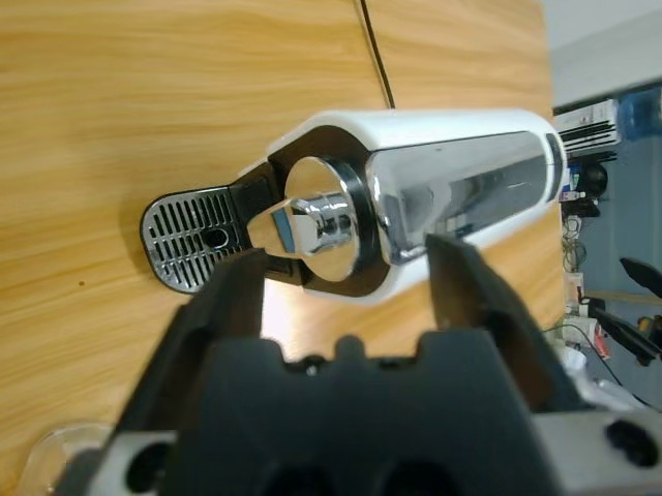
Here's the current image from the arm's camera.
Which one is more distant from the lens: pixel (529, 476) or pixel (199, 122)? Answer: Pixel (199, 122).
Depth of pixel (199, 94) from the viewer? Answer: Around 0.279 m.
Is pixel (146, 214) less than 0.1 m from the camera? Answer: No.
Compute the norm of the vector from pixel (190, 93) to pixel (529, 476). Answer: Around 0.337 m.
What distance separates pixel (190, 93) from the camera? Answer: Around 0.274 m.
